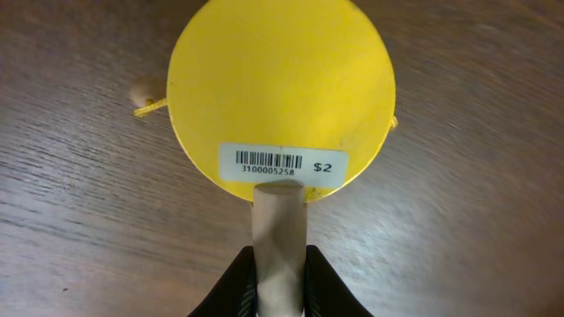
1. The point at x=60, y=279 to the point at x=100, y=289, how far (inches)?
0.8 in
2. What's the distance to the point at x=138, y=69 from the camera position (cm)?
10.5 cm
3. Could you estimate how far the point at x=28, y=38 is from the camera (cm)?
10.0 cm
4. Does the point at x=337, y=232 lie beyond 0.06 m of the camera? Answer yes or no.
Yes
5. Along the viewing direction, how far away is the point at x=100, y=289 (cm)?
15.6 cm
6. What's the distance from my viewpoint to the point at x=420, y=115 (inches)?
4.5 in
